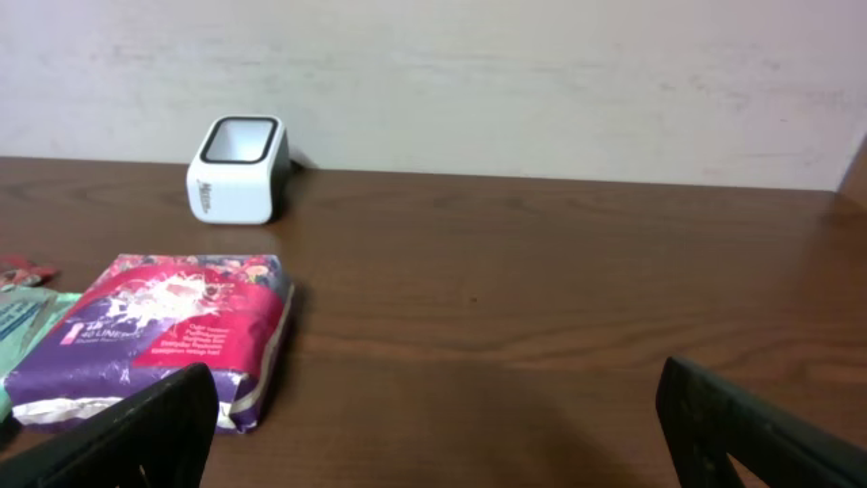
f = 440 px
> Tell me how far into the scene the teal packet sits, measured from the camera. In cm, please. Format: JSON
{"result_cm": 31}
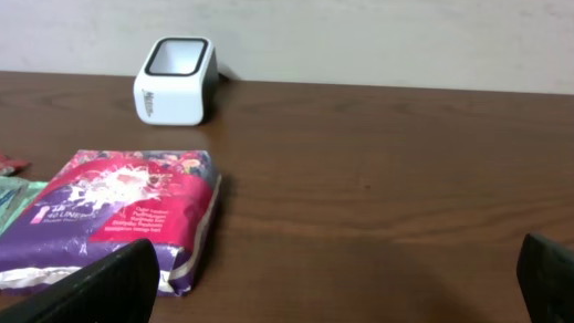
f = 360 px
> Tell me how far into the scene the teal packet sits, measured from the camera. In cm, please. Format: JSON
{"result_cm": 31}
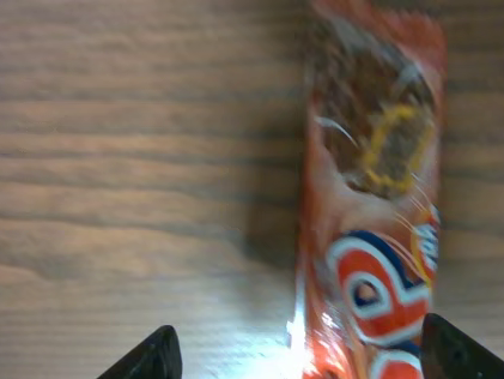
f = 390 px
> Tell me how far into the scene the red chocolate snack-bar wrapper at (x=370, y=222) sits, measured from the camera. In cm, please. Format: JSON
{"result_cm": 11}
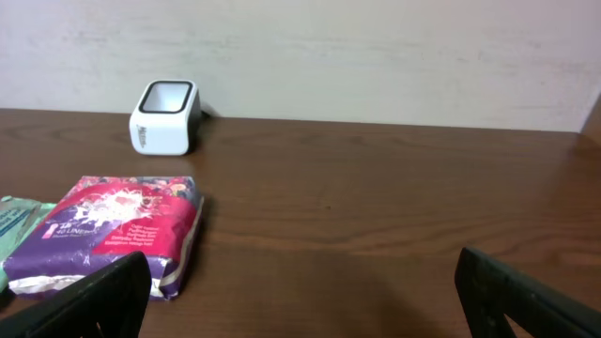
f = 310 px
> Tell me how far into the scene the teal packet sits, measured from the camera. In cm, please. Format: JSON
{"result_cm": 31}
